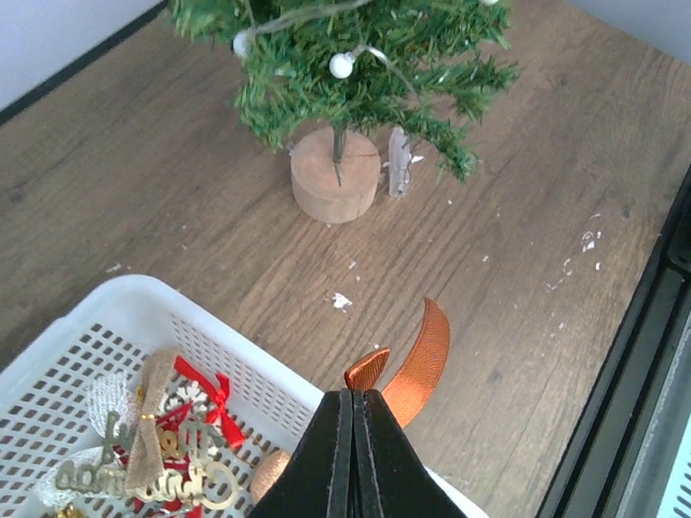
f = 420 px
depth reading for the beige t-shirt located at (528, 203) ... Beige t-shirt not found
camera-to-spot at pixel (145, 147) distance ... 20 in
lens-to-spot at pixel (179, 259) distance ... 17 in
pixel of the red bow ... (220, 409)
depth reading for the gold script ornament located at (166, 487) ... 14 in
